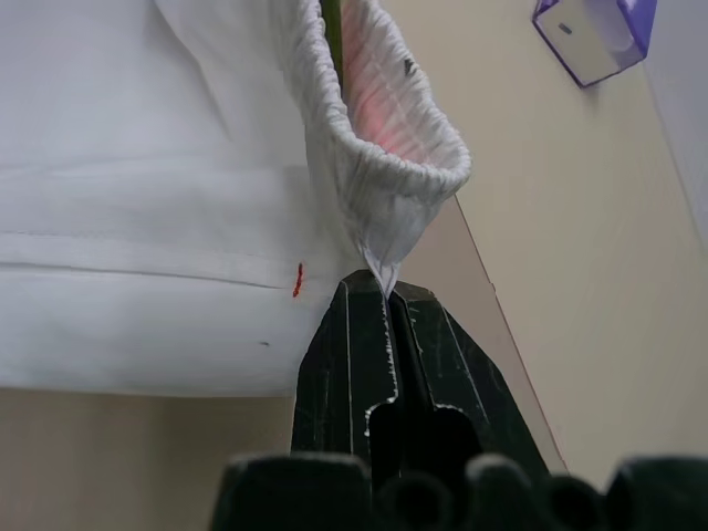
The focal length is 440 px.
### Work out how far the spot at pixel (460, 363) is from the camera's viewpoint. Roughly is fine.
That's 6 cm.

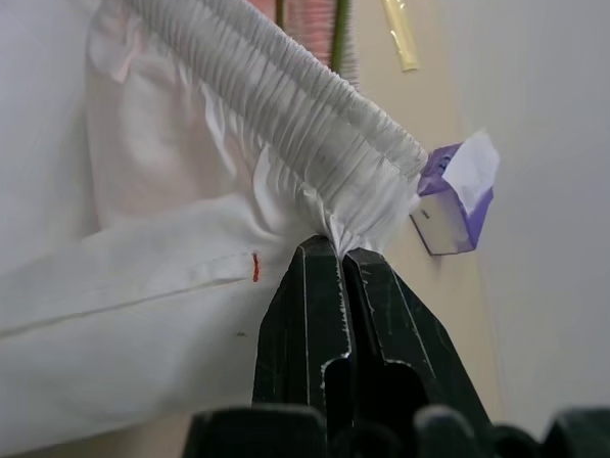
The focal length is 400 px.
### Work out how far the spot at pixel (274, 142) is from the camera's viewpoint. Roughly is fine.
That's 10 cm.

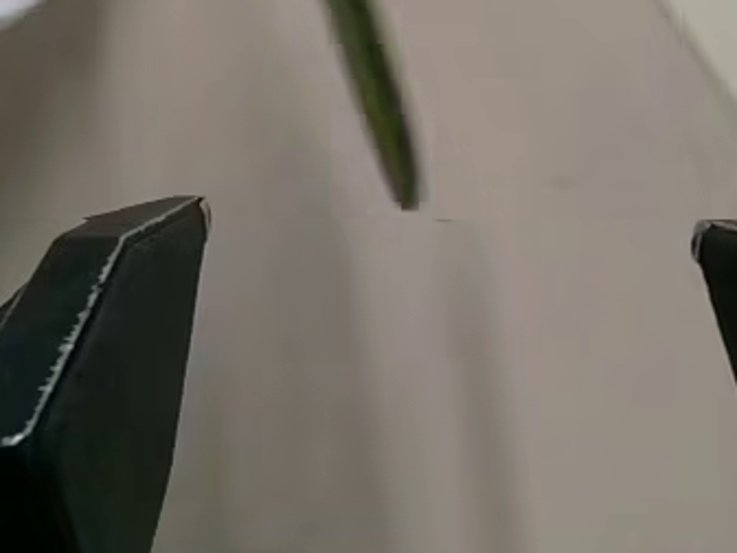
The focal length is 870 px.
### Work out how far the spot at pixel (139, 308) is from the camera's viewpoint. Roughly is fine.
That's 8 cm.

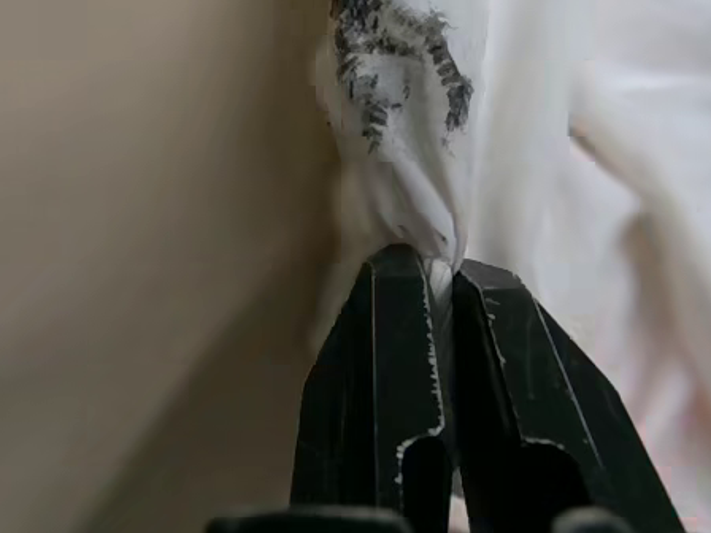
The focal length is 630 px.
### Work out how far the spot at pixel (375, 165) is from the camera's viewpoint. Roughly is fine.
That's 8 cm.

